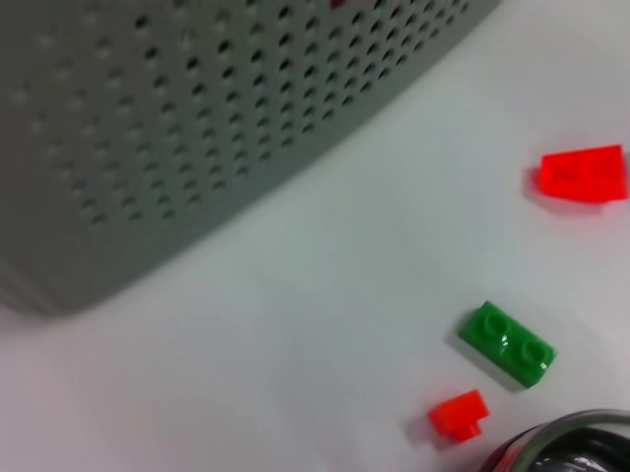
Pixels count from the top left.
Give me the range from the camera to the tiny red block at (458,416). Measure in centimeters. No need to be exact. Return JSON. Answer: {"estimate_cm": 22}
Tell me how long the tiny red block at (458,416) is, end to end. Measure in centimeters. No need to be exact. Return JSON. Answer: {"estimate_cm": 2}
